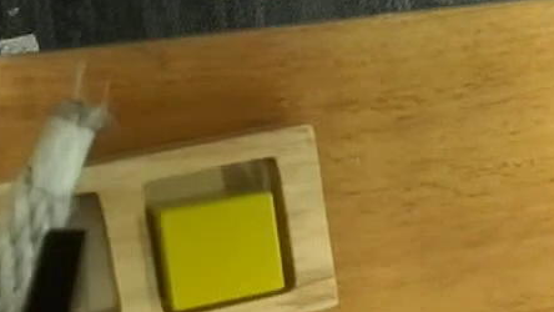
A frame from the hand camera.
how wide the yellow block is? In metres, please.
It's about 0.034 m across.
